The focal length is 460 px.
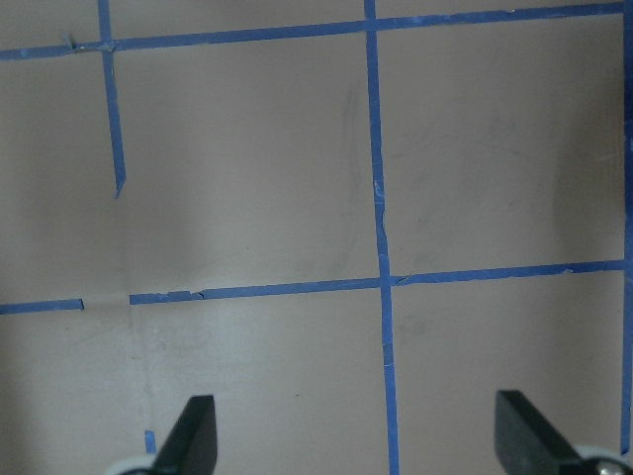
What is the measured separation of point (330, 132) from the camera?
42.8 cm

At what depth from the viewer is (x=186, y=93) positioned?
424mm

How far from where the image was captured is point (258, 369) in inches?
17.94

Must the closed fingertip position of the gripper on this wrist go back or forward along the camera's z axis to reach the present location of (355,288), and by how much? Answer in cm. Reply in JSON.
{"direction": "forward", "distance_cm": 28.6}

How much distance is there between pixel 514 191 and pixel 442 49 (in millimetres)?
147

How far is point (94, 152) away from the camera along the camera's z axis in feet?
1.41

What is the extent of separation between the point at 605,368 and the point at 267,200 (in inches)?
14.70

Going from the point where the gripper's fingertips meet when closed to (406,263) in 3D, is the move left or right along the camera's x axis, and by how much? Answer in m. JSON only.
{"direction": "right", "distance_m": 0.072}

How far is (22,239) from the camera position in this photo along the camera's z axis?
441mm

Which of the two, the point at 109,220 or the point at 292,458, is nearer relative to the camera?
the point at 109,220

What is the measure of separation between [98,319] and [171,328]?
0.237ft

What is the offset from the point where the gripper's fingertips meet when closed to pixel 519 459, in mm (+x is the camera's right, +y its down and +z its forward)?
(44, 4, -33)

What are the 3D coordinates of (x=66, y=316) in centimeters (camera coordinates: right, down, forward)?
(-24.7, 7.7, 45.0)

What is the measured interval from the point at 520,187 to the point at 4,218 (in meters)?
0.49

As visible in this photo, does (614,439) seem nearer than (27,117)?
No

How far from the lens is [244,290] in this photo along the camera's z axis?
1.462 feet

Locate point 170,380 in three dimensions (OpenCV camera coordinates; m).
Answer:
(-0.147, 0.142, 0.458)

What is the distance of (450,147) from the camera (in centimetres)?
42.9

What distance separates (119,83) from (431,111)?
0.29 meters

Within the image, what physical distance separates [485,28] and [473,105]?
0.07 meters

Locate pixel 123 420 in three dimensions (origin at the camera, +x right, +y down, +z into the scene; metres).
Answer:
(-0.197, 0.184, 0.463)

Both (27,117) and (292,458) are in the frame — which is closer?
(27,117)

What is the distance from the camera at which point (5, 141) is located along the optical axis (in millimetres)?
430

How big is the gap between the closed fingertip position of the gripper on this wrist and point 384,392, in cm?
31.8

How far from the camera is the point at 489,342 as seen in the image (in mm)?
452
